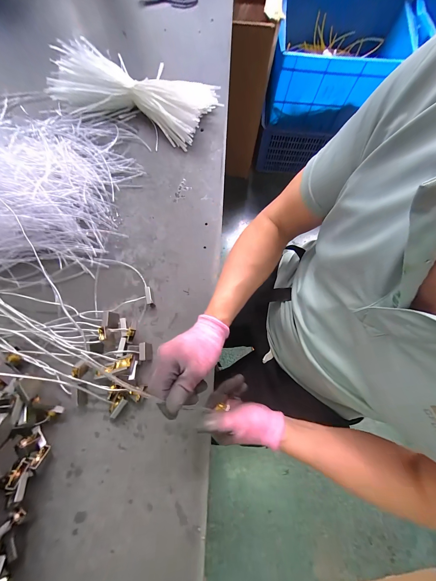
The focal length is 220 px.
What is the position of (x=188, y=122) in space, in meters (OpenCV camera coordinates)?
(-0.074, -0.419, 0.558)

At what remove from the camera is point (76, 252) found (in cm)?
50.0

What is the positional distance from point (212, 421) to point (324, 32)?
1667 mm

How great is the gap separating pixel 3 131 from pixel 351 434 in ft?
3.009

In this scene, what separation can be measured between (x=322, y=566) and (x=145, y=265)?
141.5cm

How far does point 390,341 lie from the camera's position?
0.676ft

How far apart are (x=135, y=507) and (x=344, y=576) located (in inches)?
46.44

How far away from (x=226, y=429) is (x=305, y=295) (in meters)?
0.215

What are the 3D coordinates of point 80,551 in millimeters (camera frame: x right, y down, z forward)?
(-228, 433, 371)

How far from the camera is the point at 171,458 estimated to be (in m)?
0.407

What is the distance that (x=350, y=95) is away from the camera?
1016mm

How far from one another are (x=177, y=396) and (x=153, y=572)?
0.343 m

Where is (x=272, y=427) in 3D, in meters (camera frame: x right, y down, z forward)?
(0.077, 0.193, 0.314)

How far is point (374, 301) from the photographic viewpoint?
0.211 metres

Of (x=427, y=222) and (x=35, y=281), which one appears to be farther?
(x=35, y=281)

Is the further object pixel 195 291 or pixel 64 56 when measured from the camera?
pixel 64 56

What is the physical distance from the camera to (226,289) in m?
0.327

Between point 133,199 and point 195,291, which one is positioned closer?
point 195,291

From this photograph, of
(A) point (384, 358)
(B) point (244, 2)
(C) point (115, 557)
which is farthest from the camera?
(B) point (244, 2)

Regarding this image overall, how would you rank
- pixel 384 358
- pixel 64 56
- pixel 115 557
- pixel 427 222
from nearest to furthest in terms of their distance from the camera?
pixel 427 222 < pixel 384 358 < pixel 115 557 < pixel 64 56

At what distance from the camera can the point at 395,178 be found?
0.186 metres

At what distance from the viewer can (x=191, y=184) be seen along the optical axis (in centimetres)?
55.4

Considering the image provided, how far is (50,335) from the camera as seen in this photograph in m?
0.429
